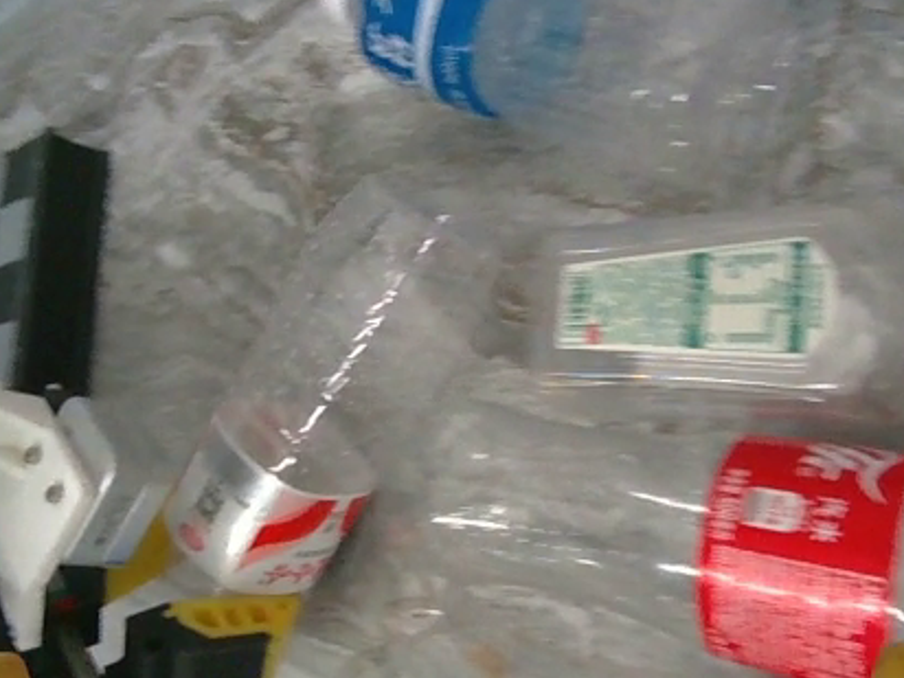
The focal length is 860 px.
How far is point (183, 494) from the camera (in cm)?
32.8
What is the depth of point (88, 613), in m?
0.289
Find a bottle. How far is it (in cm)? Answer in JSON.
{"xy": [663, 75], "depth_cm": 31.5}
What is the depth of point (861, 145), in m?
0.269
